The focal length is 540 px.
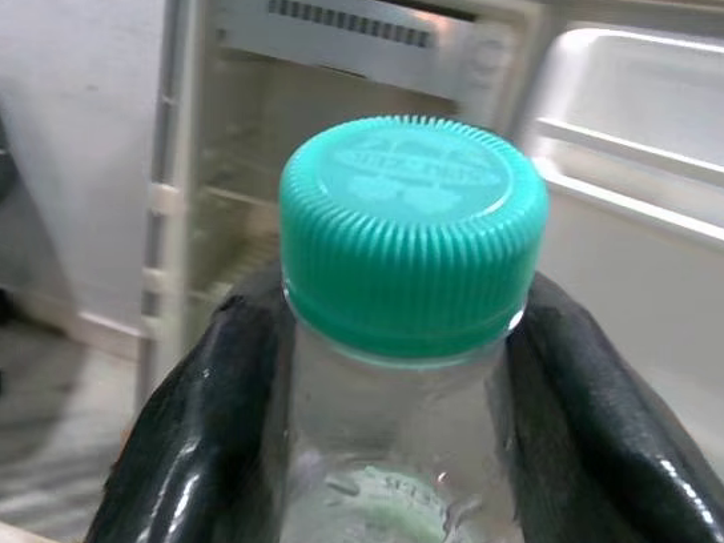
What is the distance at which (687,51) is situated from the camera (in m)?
0.44

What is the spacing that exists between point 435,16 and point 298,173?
2.143 ft

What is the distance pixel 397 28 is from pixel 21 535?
1.00 metres

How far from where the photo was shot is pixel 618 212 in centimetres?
46.0

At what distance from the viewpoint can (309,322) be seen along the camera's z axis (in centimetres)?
6.8

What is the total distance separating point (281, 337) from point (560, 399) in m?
0.04

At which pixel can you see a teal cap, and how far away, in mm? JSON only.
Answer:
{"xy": [413, 234], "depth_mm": 59}

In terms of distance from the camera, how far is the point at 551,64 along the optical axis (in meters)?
0.47

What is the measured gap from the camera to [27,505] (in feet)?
3.14

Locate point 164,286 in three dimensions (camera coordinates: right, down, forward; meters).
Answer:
(-0.281, 0.021, 0.765)

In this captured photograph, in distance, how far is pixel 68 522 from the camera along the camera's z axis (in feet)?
3.12

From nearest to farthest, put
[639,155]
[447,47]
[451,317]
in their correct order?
[451,317]
[639,155]
[447,47]

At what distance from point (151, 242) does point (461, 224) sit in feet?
2.41

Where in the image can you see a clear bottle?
(397, 499)

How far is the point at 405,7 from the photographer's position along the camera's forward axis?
643 mm

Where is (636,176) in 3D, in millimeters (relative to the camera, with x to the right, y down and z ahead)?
(227, -79, 447)

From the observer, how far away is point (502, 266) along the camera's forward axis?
0.06 meters

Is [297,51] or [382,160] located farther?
[297,51]

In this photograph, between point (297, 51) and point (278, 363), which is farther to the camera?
point (297, 51)
